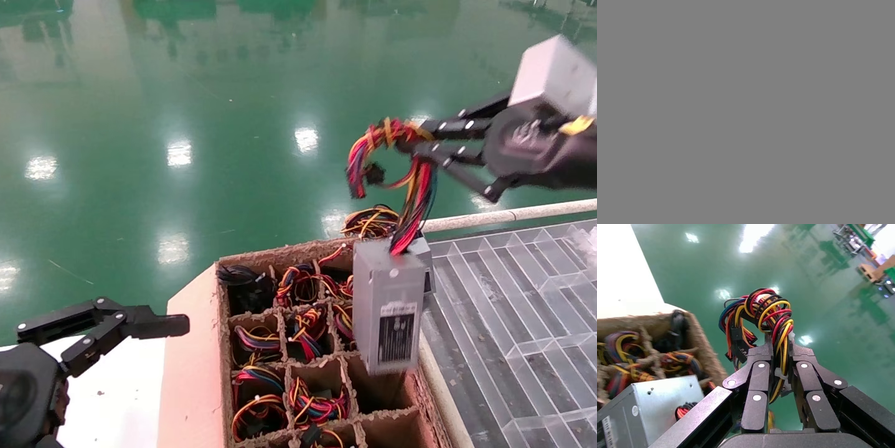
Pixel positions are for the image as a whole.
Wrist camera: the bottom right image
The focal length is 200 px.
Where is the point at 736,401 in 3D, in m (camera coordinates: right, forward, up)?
(-0.005, 0.099, -0.032)

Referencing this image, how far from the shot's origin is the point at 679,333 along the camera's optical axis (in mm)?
417

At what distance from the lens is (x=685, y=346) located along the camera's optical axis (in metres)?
0.47

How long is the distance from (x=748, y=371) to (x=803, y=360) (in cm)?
3.5

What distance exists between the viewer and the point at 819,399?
0.277 feet

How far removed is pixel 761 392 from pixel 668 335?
13.78 inches

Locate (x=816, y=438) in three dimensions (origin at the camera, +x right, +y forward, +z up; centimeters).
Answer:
(2.2, 6.2, -3.2)

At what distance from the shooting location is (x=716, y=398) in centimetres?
9.1

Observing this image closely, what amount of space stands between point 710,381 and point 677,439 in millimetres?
369

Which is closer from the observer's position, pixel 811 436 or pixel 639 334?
pixel 811 436

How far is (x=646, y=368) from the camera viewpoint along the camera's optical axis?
1.318 ft

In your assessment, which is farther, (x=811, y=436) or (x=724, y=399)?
(x=724, y=399)

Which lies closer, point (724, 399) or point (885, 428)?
point (885, 428)

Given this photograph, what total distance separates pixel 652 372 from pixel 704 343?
11.6 cm

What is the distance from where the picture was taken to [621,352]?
1.218 feet

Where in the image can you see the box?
(646, 410)

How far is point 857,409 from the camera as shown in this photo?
0.08 meters

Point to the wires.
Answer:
[764,313]

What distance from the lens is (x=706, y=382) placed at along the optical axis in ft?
1.40
